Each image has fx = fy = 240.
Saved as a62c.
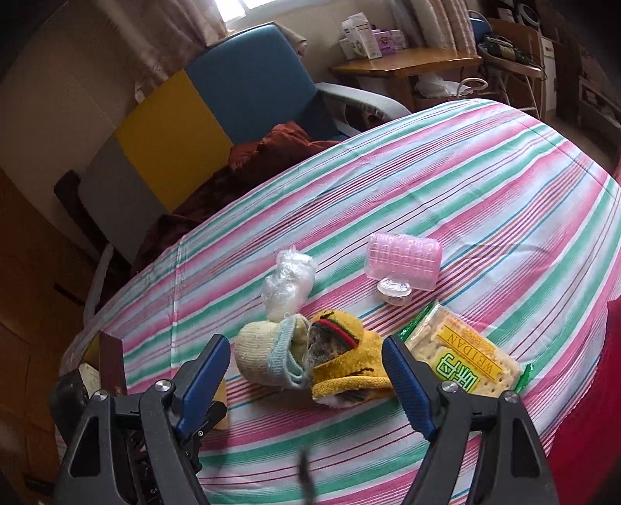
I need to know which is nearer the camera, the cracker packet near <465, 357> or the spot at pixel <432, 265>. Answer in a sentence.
The closer one is the cracker packet near <465, 357>.
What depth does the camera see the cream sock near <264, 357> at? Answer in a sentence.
I'd say 16.9 centimetres.
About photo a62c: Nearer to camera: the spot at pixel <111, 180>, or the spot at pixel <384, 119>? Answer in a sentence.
The closer one is the spot at pixel <384, 119>.
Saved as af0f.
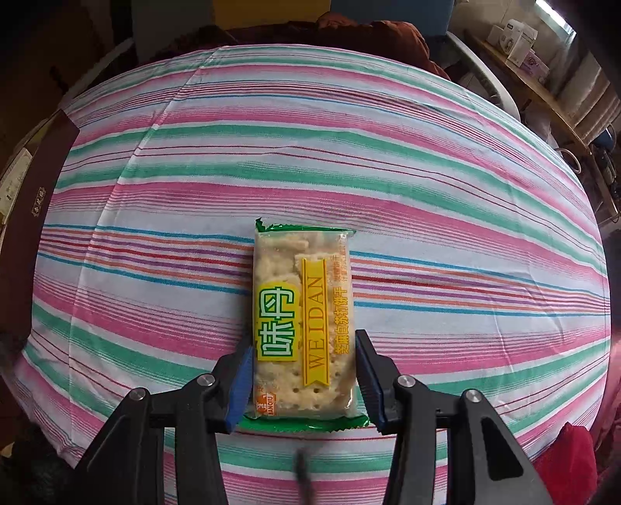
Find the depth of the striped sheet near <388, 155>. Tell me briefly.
Around 16.4 centimetres.
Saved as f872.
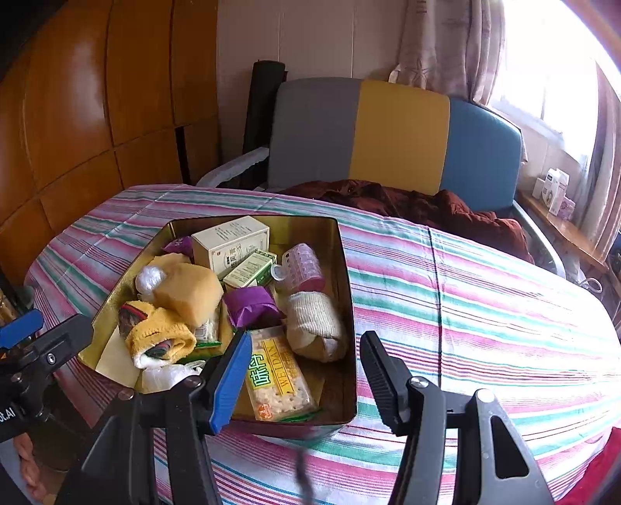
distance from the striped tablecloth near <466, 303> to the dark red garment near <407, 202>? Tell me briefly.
Estimated: 56.8 centimetres.
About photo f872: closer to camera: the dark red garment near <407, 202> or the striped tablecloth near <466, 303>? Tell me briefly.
Looks like the striped tablecloth.
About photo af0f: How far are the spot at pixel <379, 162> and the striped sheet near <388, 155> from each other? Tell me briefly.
About 1.2 centimetres, straight-line.
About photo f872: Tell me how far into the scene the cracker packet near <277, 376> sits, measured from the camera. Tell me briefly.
Around 19.1 centimetres.
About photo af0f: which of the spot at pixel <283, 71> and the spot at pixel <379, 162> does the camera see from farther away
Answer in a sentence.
The more distant is the spot at pixel <283, 71>.
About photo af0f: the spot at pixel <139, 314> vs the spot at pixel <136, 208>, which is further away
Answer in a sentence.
The spot at pixel <136, 208> is farther.
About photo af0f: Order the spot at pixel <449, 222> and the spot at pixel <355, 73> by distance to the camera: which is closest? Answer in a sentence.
The spot at pixel <449, 222> is nearer the lens.
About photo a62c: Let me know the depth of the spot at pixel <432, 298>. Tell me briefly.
18.7 centimetres or so.
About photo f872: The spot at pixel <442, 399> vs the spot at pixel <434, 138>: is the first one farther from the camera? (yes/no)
No
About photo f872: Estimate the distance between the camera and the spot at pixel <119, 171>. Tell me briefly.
71.2 centimetres.
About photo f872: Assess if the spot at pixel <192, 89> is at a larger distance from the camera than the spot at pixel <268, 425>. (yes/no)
Yes
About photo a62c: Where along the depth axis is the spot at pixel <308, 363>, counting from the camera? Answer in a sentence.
It's roughly 16.0 centimetres from the lens.
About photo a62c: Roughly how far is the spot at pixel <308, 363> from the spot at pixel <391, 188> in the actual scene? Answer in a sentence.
The distance is about 23.1 centimetres.
